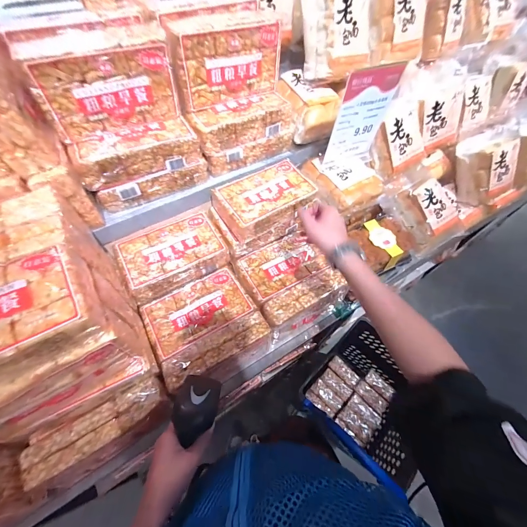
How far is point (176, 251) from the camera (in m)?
0.611
